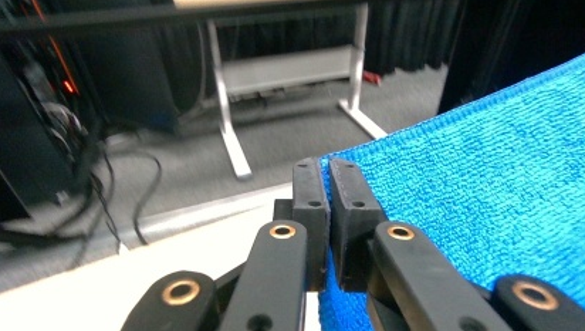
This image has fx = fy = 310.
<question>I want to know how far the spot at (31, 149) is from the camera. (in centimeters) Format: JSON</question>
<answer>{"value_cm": 104.8}</answer>
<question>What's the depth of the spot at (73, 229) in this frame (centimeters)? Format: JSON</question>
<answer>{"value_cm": 116.8}</answer>
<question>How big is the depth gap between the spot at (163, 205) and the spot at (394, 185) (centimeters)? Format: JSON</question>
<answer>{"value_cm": 111.6}</answer>
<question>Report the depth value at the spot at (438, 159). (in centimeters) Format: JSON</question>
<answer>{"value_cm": 15.9}</answer>
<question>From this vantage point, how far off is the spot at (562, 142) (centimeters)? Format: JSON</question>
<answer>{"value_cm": 17.1}</answer>
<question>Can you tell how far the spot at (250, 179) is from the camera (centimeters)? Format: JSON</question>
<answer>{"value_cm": 137.6}</answer>
